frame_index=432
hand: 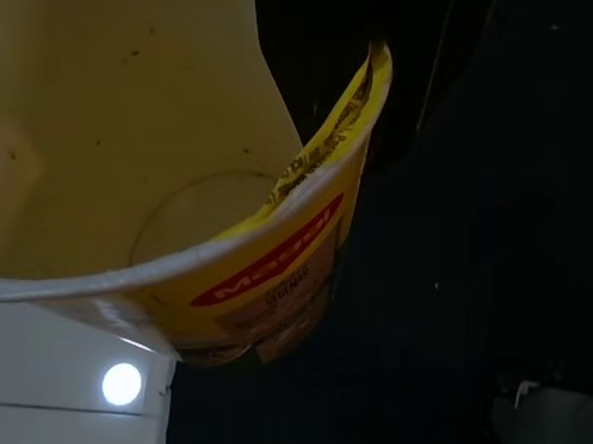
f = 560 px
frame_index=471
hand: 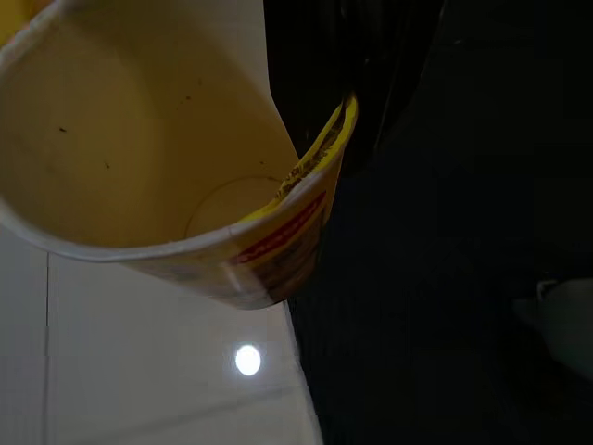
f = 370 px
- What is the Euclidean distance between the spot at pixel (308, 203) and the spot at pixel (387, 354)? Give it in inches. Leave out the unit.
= 17.7
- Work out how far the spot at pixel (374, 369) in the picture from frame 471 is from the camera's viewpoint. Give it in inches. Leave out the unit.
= 18.2
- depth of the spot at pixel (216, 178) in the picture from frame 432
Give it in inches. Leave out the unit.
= 6.0
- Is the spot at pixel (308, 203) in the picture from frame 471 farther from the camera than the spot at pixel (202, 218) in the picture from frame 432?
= No
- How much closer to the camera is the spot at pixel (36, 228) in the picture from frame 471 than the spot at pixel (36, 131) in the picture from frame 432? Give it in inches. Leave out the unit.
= 1.8
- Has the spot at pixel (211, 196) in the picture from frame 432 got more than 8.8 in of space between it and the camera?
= No
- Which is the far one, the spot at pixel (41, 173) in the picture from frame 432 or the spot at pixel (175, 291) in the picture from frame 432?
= spot at pixel (41, 173) in the picture from frame 432
